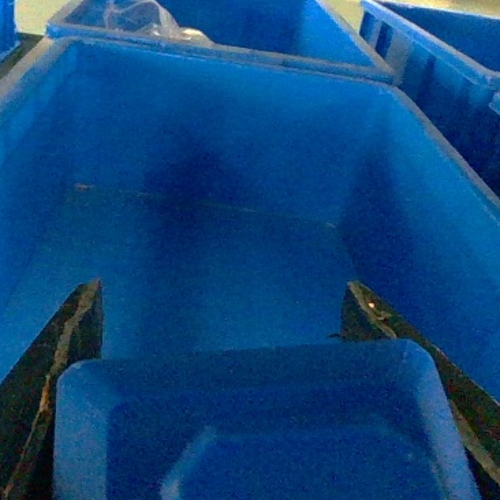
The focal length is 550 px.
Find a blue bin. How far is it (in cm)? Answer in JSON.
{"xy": [137, 444], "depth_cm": 5.7}
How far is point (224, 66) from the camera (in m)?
0.51
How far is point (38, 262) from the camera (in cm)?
46.5
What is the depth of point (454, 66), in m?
0.59
